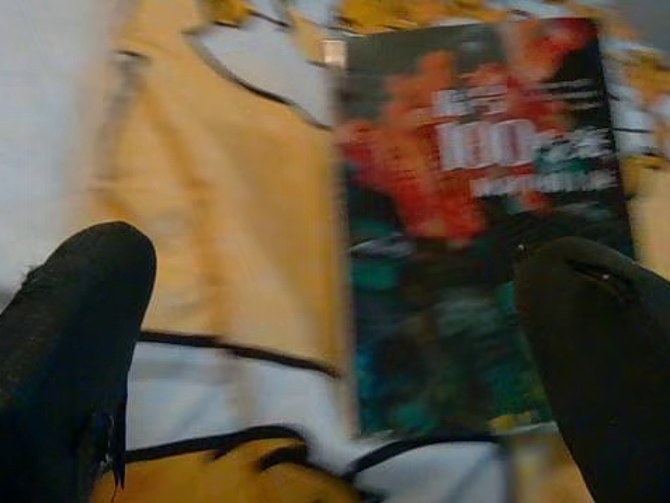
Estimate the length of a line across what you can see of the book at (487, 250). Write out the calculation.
Actual size ≈ 20.5 cm
Endpoints: (470, 24), (501, 430)
Size in the image = sqrt((501 - 470)^2 + (430 - 24)^2) = 407 px
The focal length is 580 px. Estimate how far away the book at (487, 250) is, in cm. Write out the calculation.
Depth = focal length * actual size / size in the image = 580 * 20.5 / 407 = 29.2 cm
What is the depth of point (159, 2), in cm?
40.3
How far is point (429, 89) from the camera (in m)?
0.301
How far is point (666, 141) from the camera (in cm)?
57.7
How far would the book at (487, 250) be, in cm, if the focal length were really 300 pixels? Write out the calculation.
Depth = focal length * actual size / size in the image = 300 * 20.5 / 407 = 15.1 cm
